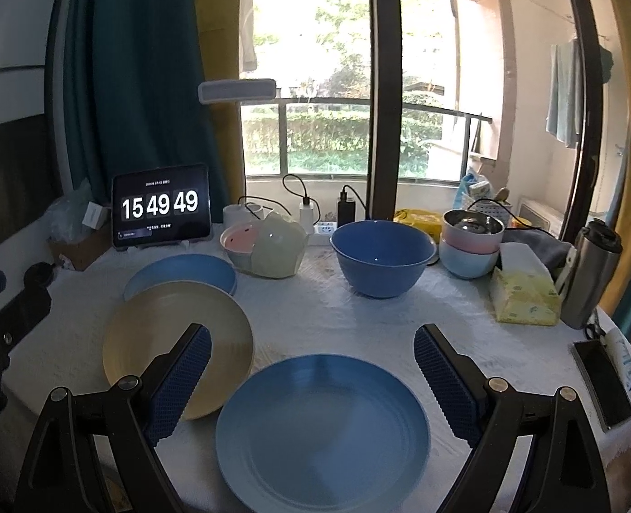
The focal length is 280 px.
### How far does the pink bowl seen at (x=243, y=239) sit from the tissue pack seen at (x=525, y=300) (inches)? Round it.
20 inches

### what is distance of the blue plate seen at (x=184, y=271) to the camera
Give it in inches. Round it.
18 inches

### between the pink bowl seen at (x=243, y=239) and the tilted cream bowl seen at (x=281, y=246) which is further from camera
the pink bowl

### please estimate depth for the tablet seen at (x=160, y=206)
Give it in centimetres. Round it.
55 centimetres

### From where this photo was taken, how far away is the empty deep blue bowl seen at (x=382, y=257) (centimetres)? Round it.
49 centimetres

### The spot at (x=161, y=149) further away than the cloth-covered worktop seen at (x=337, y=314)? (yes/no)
yes

